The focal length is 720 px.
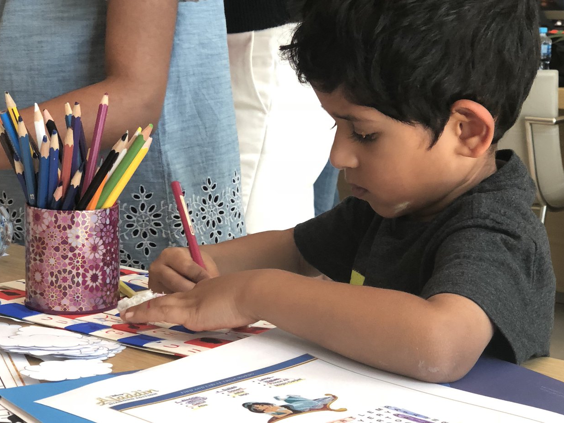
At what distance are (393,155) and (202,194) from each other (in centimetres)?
42

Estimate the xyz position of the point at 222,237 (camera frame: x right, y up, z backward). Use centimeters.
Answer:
(-9, -4, -108)

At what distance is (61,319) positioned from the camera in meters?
0.68

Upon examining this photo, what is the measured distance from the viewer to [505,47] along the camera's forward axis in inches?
28.4

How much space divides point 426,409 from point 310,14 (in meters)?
0.43

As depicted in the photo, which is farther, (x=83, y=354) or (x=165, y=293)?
(x=165, y=293)

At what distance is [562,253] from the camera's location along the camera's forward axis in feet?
10.3

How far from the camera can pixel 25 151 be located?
0.68 meters

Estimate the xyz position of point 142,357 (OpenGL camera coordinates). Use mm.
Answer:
(-117, -123, -603)

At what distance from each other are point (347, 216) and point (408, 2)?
12.6 inches

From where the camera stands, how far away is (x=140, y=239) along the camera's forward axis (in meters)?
1.02

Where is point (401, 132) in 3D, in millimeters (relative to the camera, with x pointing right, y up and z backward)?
(118, 78, -708)

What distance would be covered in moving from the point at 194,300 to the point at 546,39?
2.66 m

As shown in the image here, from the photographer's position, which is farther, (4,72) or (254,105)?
(254,105)

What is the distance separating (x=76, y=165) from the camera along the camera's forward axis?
69 centimetres

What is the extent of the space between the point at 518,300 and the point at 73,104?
1.84 feet

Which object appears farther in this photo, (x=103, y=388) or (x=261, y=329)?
(x=261, y=329)

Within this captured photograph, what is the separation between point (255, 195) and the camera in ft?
4.82

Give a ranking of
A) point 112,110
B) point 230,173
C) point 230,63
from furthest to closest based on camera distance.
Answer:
point 230,63 > point 230,173 > point 112,110

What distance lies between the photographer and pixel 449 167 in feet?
2.38

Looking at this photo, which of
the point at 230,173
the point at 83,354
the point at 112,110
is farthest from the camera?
the point at 230,173

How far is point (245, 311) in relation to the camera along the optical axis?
2.10 ft

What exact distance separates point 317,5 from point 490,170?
25cm
